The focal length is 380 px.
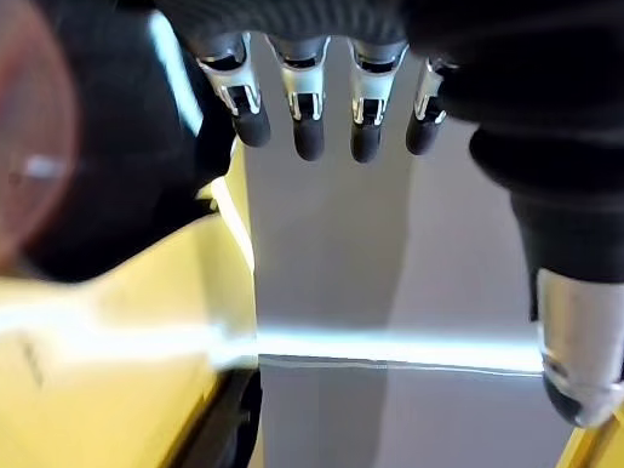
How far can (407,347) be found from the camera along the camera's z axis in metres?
0.892

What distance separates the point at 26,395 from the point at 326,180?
65.8 centimetres

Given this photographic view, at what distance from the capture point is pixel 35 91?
0.186 m

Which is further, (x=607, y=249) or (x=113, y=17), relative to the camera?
(x=113, y=17)

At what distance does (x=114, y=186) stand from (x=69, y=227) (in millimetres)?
43

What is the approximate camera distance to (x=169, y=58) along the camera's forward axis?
11.65 inches

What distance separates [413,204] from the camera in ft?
2.570

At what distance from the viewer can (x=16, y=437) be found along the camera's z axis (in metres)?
0.181

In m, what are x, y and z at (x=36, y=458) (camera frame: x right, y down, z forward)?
(-0.140, 0.115, 0.195)

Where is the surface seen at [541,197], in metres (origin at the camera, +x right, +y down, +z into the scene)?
(0.039, -0.006, 0.062)

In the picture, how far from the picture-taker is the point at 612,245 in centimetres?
6.1

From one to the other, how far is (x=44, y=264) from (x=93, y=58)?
11.2cm

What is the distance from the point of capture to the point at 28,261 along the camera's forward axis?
18.4cm

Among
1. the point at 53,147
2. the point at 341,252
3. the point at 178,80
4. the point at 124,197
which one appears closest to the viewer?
the point at 53,147

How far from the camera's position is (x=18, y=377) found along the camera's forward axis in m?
0.181

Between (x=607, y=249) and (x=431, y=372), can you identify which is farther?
(x=431, y=372)

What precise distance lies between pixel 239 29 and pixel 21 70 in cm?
14.3

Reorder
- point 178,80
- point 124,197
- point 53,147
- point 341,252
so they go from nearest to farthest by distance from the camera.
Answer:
point 53,147, point 124,197, point 178,80, point 341,252

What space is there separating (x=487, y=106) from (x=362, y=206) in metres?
0.754

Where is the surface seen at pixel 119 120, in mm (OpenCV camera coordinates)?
(-114, -66, 244)

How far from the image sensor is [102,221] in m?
0.234

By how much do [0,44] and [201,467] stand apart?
38.4cm
